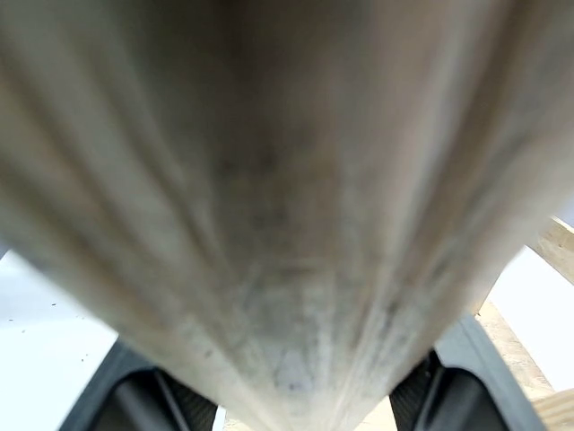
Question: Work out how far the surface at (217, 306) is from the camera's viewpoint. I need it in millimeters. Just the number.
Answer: 62

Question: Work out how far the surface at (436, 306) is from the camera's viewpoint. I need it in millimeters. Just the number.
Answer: 69

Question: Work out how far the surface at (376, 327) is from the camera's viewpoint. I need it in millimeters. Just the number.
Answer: 68

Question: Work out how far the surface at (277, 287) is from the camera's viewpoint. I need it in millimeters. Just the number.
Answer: 61

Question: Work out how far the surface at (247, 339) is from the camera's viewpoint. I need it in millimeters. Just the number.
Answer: 68

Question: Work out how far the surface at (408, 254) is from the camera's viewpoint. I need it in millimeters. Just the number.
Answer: 62

